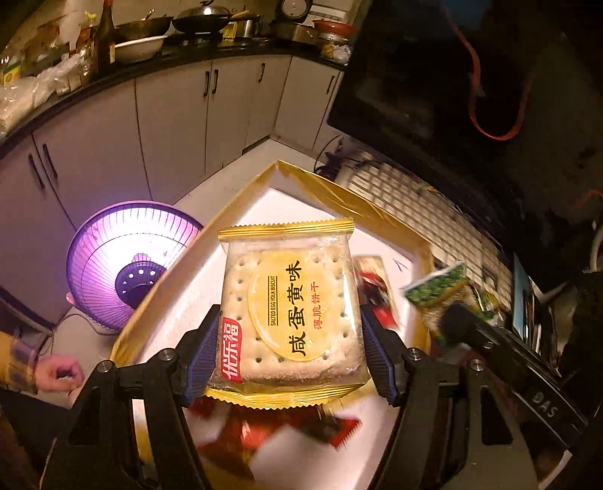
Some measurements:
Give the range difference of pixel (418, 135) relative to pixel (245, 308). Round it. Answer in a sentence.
The difference in camera distance, pixel (418, 135) minus pixel (245, 308), is 20 centimetres.
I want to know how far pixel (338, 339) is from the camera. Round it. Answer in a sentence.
The distance from the camera to pixel (338, 339) is 10 centimetres.
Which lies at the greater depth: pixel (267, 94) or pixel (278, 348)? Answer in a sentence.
In terms of distance to the camera, between pixel (267, 94) and pixel (278, 348) the larger belongs to pixel (267, 94).
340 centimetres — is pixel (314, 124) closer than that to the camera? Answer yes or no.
yes
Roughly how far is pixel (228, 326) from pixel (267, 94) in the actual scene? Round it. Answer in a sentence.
A string stretched from pixel (228, 326) to pixel (267, 94) would measure 152 centimetres.
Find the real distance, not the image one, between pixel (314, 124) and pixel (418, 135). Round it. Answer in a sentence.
The straight-line distance between pixel (314, 124) and pixel (418, 135) is 137 centimetres.
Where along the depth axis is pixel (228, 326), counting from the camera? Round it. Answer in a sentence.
The range from the camera to pixel (228, 326) is 10 centimetres.
